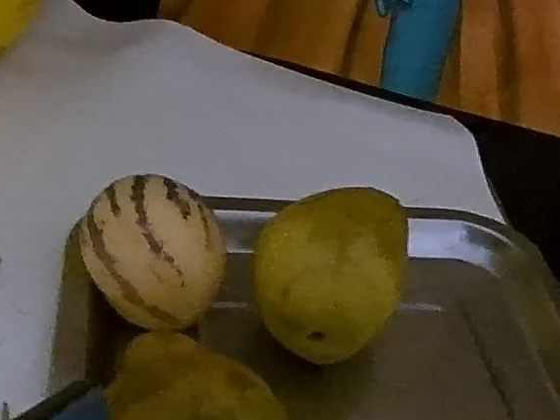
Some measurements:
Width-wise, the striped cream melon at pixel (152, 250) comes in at 5 cm.
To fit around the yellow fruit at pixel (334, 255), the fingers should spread 5 cm.
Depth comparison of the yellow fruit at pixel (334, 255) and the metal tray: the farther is the metal tray.
